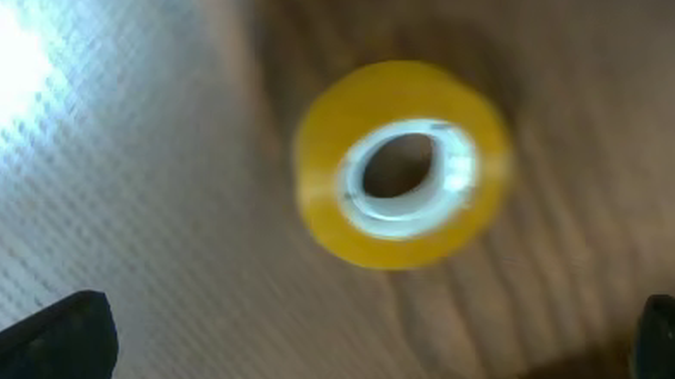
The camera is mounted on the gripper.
Prompt: Could you tell me the width of the yellow tape roll? No need to be exact.
Response: My estimate is 6 cm.

Prompt: what depth is the yellow tape roll at
No need to be exact.
Response: That's 14 cm.

